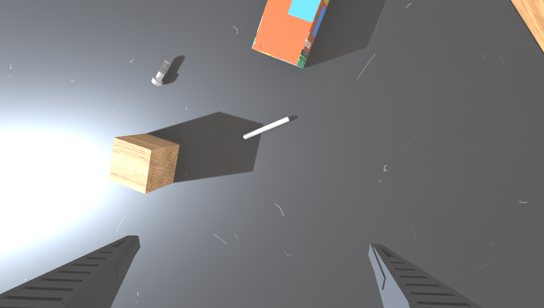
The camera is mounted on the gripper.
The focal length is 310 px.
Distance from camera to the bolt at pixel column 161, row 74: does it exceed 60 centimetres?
no
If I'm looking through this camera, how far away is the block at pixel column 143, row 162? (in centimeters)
35.2
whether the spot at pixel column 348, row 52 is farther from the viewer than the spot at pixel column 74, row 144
no
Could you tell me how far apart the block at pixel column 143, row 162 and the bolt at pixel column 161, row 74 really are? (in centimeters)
10.9
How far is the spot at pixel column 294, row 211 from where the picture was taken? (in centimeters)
36.0
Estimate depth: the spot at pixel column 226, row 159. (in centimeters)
37.8
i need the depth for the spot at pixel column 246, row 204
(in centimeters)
37.8
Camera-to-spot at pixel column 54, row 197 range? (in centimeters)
48.1
